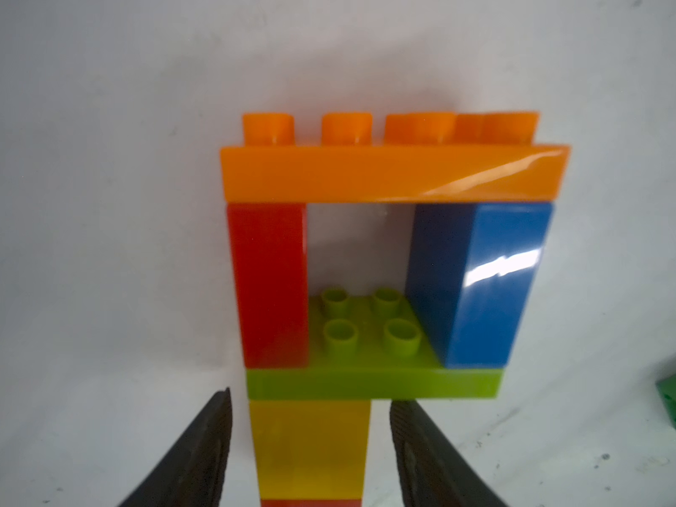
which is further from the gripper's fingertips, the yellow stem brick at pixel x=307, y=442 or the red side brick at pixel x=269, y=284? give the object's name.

The red side brick

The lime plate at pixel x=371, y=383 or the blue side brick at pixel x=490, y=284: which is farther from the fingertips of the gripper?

The blue side brick

